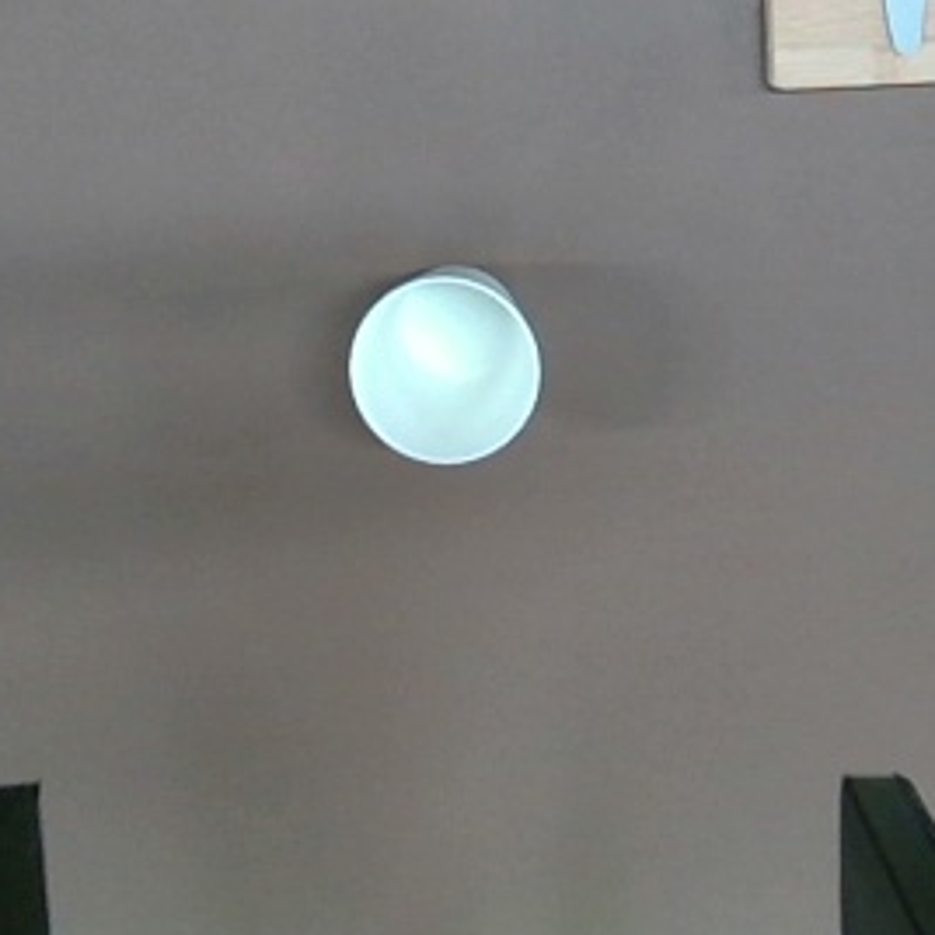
Q1. For my lab report, what is the width of the cup?
a. 4.6 in
b. 3.0 in
c. 1.4 in
d. 2.0 in
A1. b

Q2. Estimate the camera's range to the cup.
a. 46.6 in
b. 11.4 in
c. 23.0 in
d. 5.6 in
A2. c

